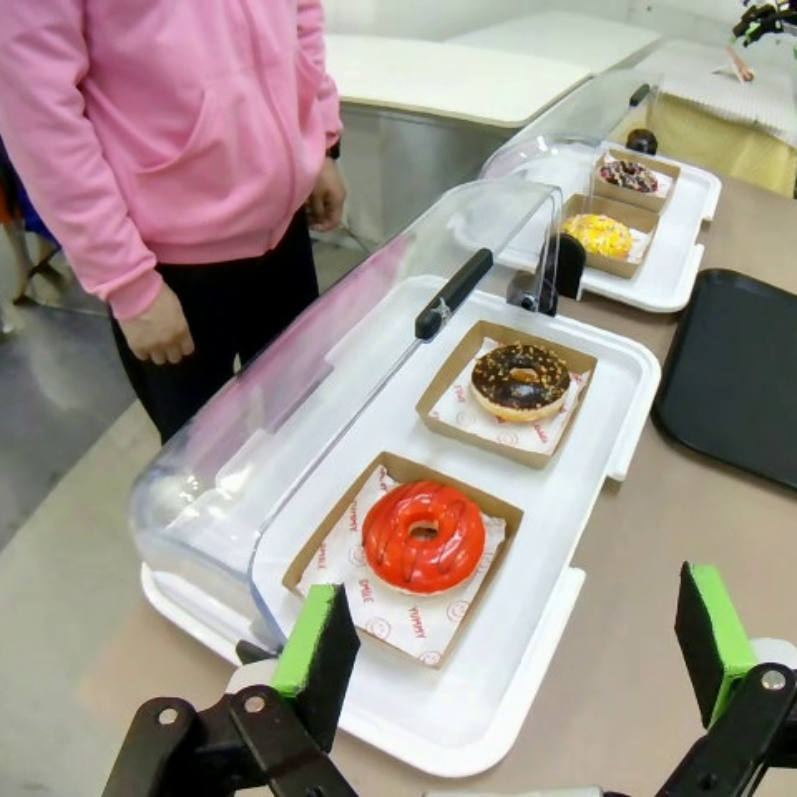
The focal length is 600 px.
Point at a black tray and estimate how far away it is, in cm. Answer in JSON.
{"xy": [769, 391], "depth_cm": 61.6}
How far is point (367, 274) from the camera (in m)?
0.419
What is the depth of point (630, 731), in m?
0.372
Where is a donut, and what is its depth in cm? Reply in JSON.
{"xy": [422, 532], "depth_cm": 45.4}
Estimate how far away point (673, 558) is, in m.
0.472
